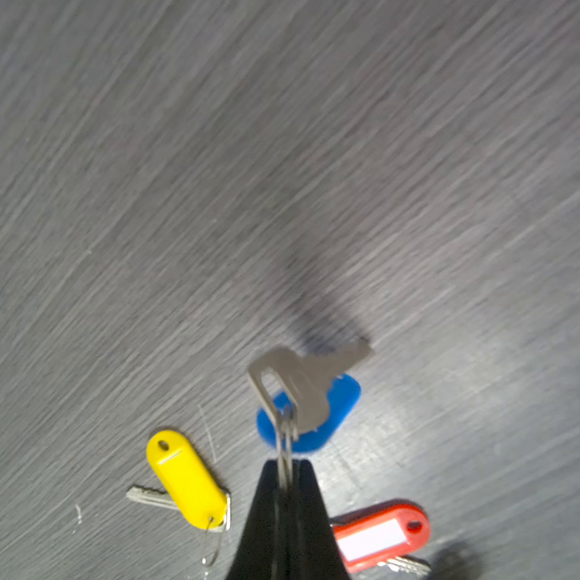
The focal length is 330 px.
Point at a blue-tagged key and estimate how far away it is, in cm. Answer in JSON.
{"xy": [346, 390], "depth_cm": 12.3}
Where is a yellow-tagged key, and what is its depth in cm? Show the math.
Pixel: (175, 462)
Edge pixels: (154, 434), (220, 526)
Span in the image = √((220 − 154)² + (526 − 434)²) = 113 px
Actual span ≈ 5.0 cm
Depth = focal length × actual span / span in the image = 330 × 5.0 / 113 = 14.6 cm
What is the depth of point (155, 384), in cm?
14.7
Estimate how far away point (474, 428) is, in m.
0.13
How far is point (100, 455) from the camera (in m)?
0.16
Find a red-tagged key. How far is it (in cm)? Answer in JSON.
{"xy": [385, 535], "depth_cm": 14.7}
